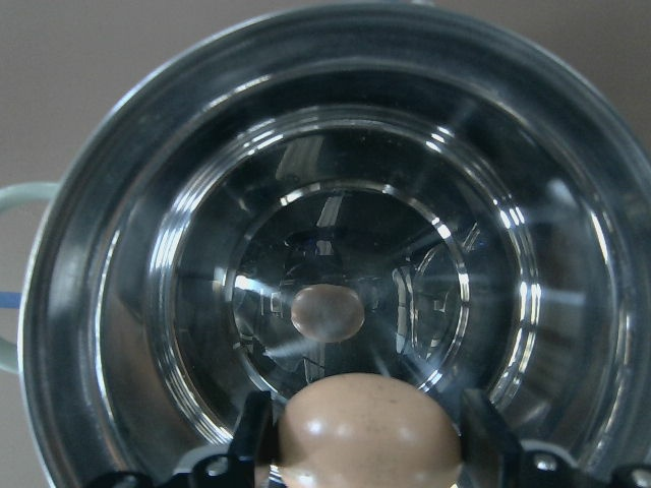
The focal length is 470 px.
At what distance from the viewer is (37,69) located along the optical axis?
0.285 m

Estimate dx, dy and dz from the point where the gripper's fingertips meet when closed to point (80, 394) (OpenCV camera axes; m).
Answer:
(-0.103, -0.003, 0.011)

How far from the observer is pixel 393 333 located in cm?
26.6

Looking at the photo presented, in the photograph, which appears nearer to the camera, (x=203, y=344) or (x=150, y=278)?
(x=150, y=278)

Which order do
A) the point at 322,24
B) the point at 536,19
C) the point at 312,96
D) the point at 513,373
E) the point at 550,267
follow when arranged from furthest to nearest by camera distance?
1. the point at 536,19
2. the point at 513,373
3. the point at 550,267
4. the point at 312,96
5. the point at 322,24

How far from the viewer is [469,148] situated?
9.04 inches

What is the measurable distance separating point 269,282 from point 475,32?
0.160 m

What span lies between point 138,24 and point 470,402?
0.283 meters

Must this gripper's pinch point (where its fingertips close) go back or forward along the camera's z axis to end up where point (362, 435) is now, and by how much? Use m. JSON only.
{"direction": "back", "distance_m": 0.032}

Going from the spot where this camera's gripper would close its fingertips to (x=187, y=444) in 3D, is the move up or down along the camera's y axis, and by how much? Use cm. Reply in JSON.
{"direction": "down", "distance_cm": 3.4}

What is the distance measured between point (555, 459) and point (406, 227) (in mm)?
166

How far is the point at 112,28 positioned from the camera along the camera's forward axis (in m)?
0.287

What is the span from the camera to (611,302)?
7.82 inches

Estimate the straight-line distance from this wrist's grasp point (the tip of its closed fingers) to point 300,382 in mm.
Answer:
109

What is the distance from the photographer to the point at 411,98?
8.17 inches

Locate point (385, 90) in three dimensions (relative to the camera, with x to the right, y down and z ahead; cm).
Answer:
(2.4, -6.6, 20.5)

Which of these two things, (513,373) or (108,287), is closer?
(108,287)

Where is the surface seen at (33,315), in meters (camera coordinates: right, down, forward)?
(-0.100, 0.025, 0.158)

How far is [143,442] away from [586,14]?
0.353m

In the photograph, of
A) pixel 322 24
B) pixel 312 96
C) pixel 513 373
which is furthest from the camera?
pixel 513 373

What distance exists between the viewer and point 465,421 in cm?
13.4

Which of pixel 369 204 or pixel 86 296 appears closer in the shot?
pixel 86 296

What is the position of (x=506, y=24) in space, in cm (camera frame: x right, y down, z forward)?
(11.3, -14.1, 30.2)

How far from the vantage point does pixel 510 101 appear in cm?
18.0

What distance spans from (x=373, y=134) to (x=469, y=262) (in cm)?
9.0

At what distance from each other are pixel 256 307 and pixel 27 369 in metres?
0.121

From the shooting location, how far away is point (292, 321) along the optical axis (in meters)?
0.263
